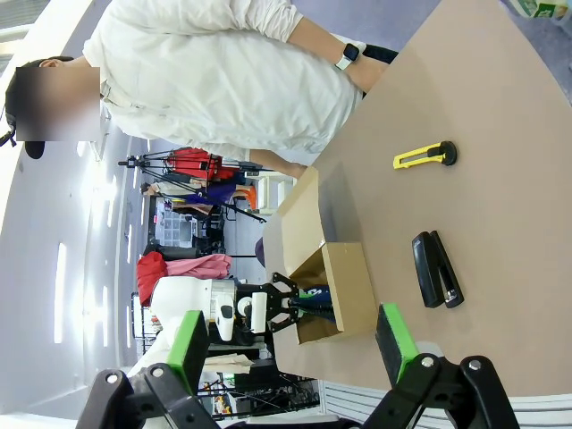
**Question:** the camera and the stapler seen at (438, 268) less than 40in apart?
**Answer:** yes

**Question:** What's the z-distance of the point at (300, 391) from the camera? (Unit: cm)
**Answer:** Maybe 289.6cm.

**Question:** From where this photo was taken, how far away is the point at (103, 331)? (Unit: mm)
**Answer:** About 4702mm from the camera.

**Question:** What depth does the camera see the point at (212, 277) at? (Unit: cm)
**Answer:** Around 234.8cm.

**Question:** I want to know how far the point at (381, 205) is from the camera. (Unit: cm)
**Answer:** Depth: 60.6cm.

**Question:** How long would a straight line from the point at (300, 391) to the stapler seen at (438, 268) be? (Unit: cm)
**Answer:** I'd say 295.3cm.

